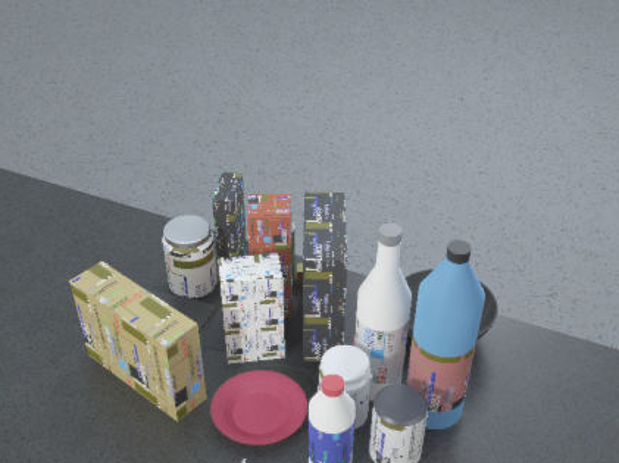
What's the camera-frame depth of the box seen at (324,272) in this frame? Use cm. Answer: 117.6
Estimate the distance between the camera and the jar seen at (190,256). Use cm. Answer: 134.6
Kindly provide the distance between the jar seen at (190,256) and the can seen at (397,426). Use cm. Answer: 47.9
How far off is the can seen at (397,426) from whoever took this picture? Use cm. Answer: 105.7
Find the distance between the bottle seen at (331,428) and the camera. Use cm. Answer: 104.8
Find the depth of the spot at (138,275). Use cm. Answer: 145.7
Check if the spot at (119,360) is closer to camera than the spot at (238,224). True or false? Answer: true
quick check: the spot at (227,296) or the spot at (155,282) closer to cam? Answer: spot at (227,296)
